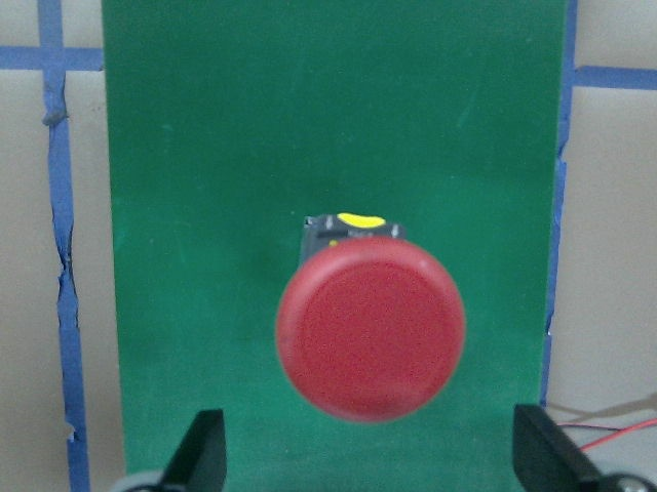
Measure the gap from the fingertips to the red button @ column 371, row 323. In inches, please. 1.6 inches away.
